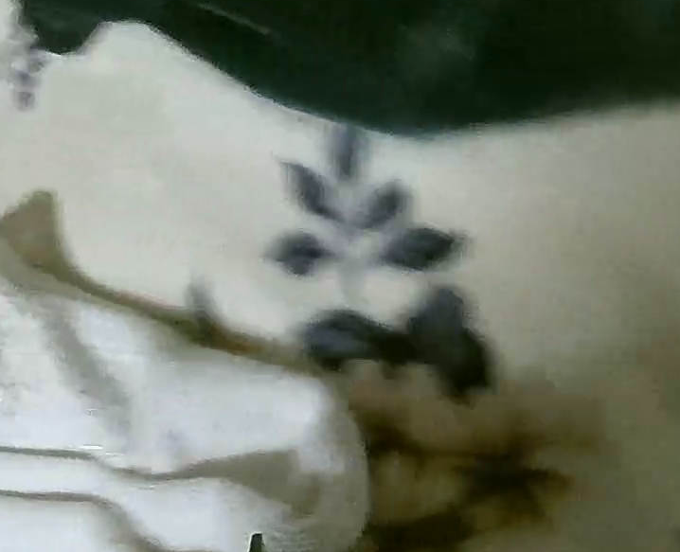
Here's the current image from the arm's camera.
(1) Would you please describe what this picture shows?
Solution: It is a blurry close-up of a cream surface with a dark leaf pattern, with a white item at the lower left, a dark green area along the top and brown markings at the lower right.
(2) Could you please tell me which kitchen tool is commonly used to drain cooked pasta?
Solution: A colander.
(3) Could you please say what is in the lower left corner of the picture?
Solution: It is a white item with a rounded edge and fold-like lines, though I can't tell exactly what it is.
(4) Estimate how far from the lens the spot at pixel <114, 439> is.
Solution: 172 mm
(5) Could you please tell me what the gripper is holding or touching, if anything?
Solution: I can't clearly see the gripper holding or touching anything in this blurry view.
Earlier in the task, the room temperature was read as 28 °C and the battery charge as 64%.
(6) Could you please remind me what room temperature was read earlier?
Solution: The room temperature was read as 28 °C.
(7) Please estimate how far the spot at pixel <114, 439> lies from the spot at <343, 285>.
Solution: 91 mm
